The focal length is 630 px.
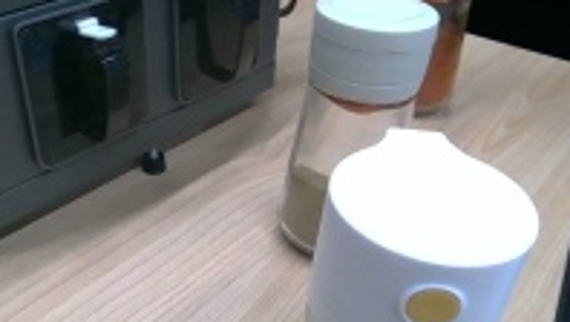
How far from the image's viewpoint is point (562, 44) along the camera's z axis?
124.3cm

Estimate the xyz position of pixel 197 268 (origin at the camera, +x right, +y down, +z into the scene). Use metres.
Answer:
(-0.050, 0.061, 0.349)

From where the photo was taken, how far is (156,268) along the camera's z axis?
345mm

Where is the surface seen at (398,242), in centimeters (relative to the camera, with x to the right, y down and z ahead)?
(3.5, 2.6, 20.1)

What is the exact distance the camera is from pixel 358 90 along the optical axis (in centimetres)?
32.8

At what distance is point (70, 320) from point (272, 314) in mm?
104

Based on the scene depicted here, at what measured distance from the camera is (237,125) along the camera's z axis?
1.670 ft

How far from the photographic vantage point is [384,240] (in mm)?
202

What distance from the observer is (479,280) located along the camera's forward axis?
7.86 inches

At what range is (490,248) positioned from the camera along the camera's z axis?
20.1cm

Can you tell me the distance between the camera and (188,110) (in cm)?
44.6

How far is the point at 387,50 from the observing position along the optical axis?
0.319 m

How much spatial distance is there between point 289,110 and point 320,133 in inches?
7.59

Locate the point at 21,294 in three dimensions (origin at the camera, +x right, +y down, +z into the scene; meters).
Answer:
(-0.140, 0.071, 0.313)
